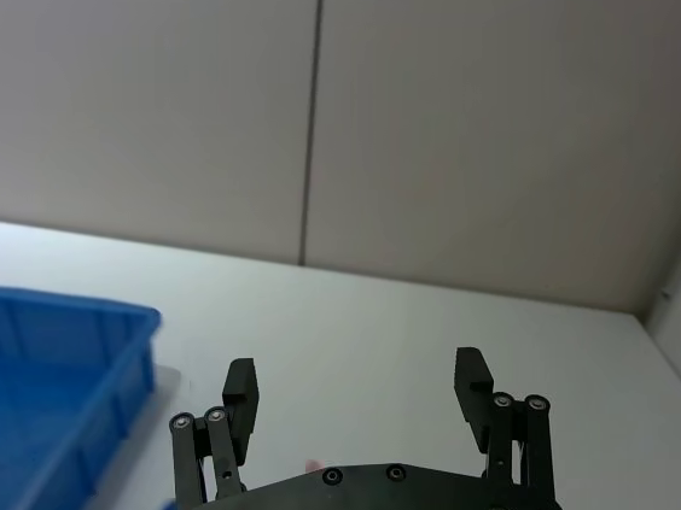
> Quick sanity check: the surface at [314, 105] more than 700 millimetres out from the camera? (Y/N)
N.
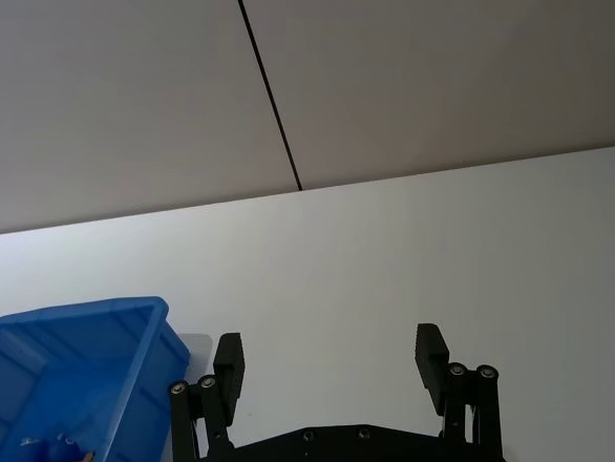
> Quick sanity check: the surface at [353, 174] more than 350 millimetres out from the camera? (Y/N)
Y.
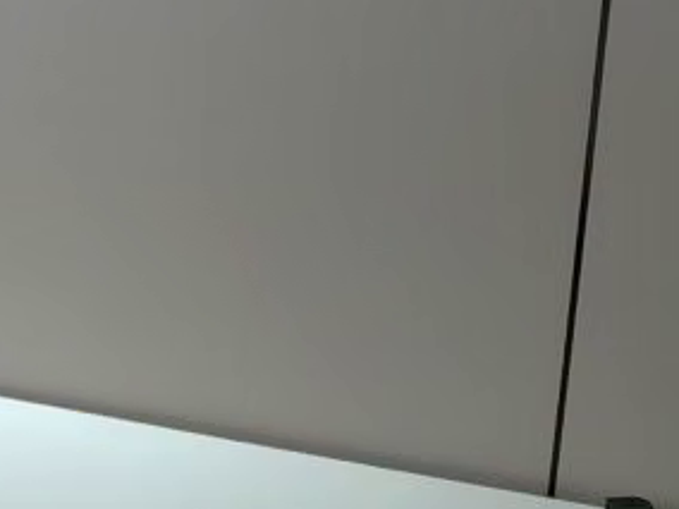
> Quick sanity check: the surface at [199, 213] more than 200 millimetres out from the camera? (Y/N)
Y.
